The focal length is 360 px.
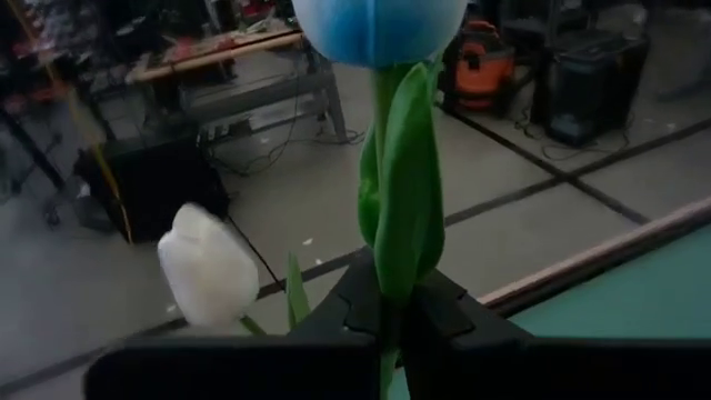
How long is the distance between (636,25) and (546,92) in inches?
79.07

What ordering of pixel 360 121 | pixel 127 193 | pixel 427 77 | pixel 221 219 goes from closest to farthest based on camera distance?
pixel 427 77 → pixel 127 193 → pixel 221 219 → pixel 360 121

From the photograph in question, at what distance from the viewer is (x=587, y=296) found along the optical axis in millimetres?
448

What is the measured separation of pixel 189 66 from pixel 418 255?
2.585 meters

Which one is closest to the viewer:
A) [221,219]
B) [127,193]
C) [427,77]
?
[427,77]

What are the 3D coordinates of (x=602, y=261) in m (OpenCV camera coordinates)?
(0.327, 0.078, 0.477)

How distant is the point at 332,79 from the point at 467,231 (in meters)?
1.623

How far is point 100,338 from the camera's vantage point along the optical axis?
1.698m

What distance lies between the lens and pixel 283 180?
259.4cm

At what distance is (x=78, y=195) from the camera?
2.788 m

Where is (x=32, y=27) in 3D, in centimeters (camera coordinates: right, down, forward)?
(-195.0, -105.6, 214.0)

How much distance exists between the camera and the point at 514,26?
3272 millimetres

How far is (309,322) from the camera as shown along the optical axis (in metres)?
0.063

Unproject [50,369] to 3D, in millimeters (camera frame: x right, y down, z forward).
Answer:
(-1378, 745, 1597)

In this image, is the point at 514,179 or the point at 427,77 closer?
the point at 427,77

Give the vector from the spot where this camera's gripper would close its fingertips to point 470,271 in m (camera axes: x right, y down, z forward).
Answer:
(0.506, 0.295, 1.539)

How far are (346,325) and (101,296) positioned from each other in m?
2.383

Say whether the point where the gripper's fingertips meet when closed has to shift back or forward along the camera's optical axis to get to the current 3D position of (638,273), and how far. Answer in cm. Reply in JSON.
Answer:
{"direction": "forward", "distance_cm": 35.3}

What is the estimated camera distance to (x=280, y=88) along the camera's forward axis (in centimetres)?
264.3

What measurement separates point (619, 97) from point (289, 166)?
226.8cm

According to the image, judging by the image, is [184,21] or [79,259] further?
[184,21]

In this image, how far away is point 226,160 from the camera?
9.670 ft

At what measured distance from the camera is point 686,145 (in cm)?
216.9

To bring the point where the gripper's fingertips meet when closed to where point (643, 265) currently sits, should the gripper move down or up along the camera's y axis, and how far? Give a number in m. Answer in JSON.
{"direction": "down", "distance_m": 0.063}

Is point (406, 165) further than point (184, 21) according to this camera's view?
No

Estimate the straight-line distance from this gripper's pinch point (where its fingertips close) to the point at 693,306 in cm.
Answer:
50.1

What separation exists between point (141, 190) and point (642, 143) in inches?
121.17
